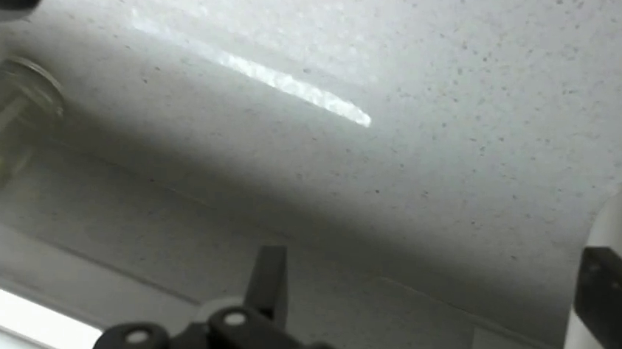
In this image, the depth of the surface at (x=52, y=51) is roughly 0.47 metres.
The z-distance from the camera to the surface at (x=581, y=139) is 0.36 metres.
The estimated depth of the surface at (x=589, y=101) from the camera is 0.34 metres.
